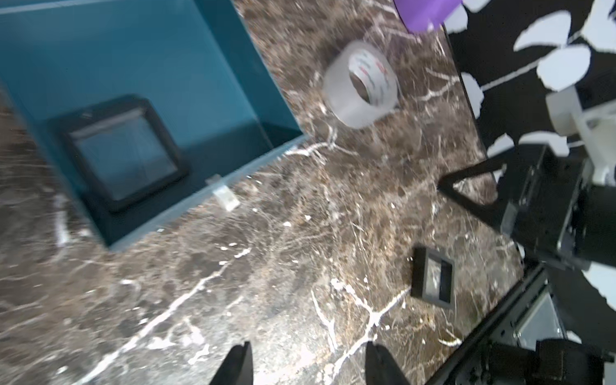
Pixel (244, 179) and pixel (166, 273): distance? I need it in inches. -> About 4.5 inches.
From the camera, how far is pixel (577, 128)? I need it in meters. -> Maybe 0.227 meters.
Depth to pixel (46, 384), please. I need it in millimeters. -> I'd estimate 196 millimeters.
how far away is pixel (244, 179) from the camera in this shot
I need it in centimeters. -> Close to 30.2 centimeters.
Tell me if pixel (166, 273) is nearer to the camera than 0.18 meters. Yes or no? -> No.
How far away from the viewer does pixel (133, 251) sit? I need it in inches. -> About 9.4 inches.
